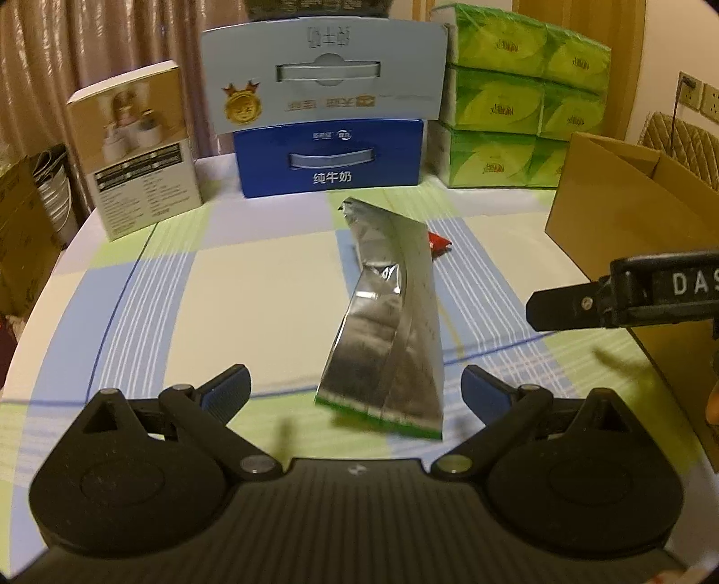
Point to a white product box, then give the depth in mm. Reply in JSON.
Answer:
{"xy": [135, 148], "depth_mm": 290}

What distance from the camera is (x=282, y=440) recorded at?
0.604ft

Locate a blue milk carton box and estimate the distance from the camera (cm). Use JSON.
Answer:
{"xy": [330, 157], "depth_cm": 37.2}

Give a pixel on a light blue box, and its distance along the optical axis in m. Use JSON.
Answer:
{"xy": [324, 77], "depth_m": 0.314}

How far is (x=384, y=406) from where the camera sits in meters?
0.180

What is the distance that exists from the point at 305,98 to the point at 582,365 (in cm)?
37.7

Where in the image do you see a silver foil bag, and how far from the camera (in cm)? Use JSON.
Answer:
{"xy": [387, 333], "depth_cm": 19.2}

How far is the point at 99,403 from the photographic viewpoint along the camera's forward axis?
0.070 metres

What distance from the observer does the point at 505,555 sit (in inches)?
1.38

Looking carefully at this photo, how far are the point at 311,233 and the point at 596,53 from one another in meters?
0.479

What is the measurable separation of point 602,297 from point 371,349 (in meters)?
0.124

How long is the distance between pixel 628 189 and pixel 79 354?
19.86 inches

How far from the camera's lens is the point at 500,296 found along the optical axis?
276 millimetres

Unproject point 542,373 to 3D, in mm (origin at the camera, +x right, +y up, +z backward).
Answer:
(138, -64, -218)

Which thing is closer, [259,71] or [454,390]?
[454,390]

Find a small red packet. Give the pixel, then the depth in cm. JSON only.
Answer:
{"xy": [438, 243], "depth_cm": 30.4}

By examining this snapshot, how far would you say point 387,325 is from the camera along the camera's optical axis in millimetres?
194

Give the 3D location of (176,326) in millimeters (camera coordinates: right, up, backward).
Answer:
(-148, -33, -245)

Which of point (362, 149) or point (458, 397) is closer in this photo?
point (458, 397)

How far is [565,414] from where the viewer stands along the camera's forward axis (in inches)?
3.09

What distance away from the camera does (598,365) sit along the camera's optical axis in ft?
0.712
